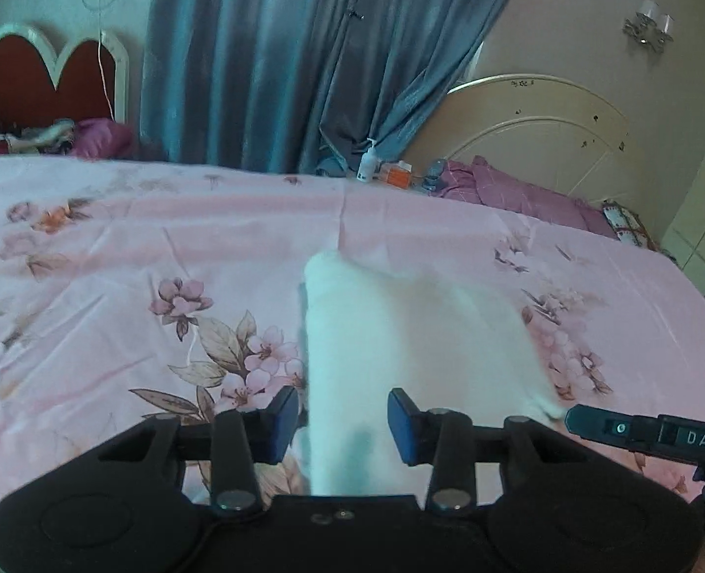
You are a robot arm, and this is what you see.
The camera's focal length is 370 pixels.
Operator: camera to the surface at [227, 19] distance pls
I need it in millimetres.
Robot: 1080
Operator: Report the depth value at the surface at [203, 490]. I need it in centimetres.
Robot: 16.3
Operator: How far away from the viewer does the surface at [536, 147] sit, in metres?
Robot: 1.555
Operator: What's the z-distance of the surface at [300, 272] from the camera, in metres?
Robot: 0.336
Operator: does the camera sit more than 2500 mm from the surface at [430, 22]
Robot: no
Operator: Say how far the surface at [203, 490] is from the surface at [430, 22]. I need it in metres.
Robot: 1.607
